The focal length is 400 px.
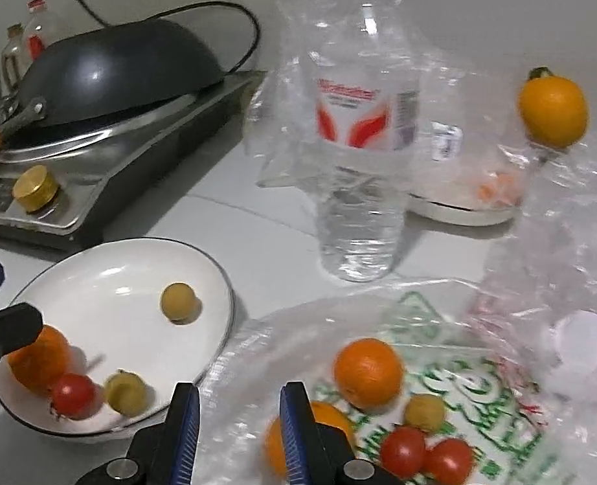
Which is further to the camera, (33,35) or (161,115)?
(33,35)

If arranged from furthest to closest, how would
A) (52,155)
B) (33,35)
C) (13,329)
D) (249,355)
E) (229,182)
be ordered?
(33,35) > (229,182) > (52,155) > (249,355) > (13,329)

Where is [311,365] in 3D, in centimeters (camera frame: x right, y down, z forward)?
(0.8, 7.2, 22.7)

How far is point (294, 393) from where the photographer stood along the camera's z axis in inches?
4.28

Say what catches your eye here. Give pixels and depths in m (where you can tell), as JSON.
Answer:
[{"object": "water bottle", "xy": [364, 138]}, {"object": "white plate", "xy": [107, 267], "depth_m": 0.295}, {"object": "opened plastic bag", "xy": [471, 384], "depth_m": 0.229}, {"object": "small yellow fruit", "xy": [423, 411], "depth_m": 0.193}, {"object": "red tomato", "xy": [75, 395], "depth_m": 0.189}]

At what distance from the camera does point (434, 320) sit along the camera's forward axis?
243 mm

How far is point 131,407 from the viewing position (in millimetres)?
193

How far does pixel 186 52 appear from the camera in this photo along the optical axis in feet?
1.490

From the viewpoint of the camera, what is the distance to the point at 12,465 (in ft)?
0.551

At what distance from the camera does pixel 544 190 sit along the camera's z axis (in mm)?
215

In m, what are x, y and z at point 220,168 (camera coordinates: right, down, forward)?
(-0.094, -0.092, 0.478)

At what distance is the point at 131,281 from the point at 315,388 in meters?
0.167

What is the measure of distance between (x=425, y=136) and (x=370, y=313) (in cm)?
19.1

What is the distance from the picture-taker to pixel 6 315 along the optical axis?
11.8cm

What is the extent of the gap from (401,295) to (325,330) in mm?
56

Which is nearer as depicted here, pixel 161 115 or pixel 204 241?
pixel 204 241

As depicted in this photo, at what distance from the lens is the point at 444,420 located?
0.631 ft

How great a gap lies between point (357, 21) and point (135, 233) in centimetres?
27.9
